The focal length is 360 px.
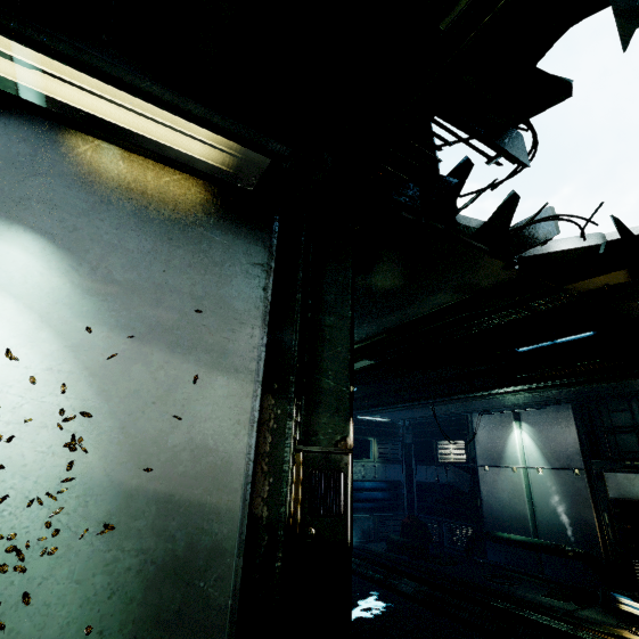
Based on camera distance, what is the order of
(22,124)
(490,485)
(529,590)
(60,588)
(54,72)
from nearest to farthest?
(60,588), (54,72), (22,124), (529,590), (490,485)

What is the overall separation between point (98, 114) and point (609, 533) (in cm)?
1251

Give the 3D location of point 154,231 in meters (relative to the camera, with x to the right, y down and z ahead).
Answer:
(-0.69, -0.37, 1.53)

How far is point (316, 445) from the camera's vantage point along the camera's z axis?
163cm

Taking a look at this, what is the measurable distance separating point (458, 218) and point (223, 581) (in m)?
3.08

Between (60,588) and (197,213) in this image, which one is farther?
(197,213)

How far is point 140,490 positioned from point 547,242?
351 centimetres

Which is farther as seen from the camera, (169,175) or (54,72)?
(169,175)

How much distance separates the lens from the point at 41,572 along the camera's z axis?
1.09 metres

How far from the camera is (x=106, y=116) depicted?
56.5 inches

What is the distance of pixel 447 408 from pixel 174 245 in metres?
12.0

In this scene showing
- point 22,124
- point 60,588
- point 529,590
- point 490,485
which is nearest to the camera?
point 60,588

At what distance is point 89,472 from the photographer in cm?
121

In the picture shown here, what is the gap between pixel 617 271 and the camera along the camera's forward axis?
3.26m

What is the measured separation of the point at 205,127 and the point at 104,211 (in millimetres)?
523

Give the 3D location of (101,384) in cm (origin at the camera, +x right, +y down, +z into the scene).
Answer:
(-75, 22, 129)

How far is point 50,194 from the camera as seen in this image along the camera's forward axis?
1375 mm

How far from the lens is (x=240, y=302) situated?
1.64 metres

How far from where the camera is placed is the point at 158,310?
4.77 ft

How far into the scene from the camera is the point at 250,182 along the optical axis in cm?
179

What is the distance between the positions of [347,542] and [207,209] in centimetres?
160

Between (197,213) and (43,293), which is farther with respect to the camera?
(197,213)

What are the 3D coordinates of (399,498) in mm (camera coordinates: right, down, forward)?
(3185, 7055, 14653)
